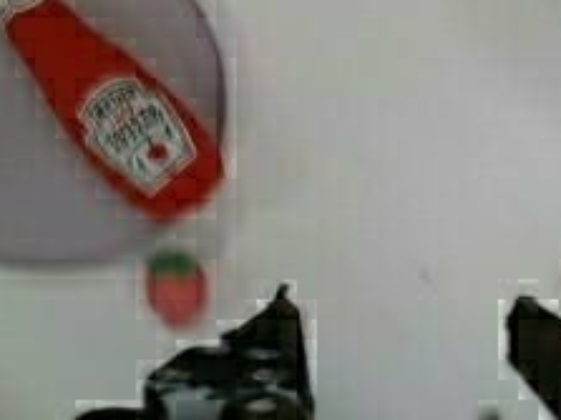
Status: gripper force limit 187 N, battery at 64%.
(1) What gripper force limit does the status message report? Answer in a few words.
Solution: 187 N
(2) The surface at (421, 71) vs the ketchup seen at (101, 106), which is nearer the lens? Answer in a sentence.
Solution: That's the ketchup seen at (101, 106).
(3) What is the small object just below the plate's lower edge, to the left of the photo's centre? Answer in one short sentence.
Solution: It looks like a small red strawberry with a green top.
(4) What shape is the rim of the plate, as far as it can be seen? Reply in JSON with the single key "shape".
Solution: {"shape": "round"}
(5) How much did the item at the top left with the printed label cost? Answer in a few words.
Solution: Can't tell from the photo.
